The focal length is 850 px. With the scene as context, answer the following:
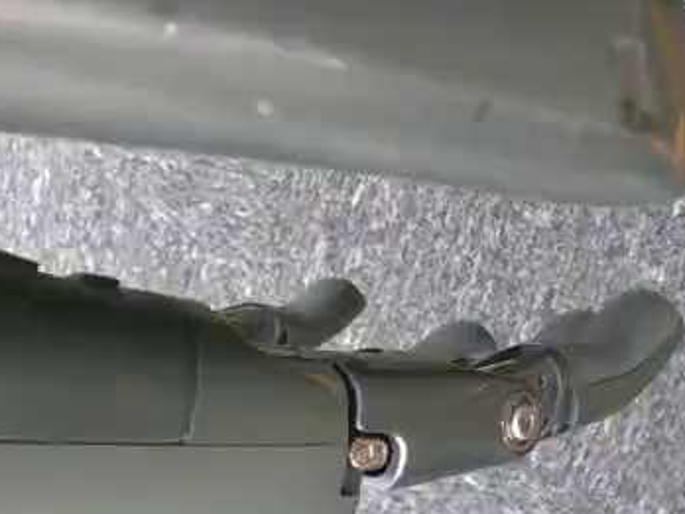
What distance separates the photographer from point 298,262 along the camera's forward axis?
0.835 metres

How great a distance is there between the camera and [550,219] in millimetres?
677

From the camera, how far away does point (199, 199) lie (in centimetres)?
89.4

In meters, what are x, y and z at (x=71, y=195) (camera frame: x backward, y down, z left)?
(-1.010, -0.072, 0.303)

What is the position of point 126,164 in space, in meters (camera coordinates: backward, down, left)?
(-0.947, -0.102, 0.228)

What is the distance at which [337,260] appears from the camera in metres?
0.808

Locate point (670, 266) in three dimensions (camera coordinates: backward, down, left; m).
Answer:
(-0.626, 0.008, -0.250)

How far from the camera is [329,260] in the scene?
0.814 m

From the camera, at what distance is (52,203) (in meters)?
1.033

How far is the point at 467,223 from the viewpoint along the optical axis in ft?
2.364

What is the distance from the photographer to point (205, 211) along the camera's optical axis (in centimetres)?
89.2

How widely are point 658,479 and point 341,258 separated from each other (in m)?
0.337

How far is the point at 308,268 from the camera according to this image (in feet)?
2.725
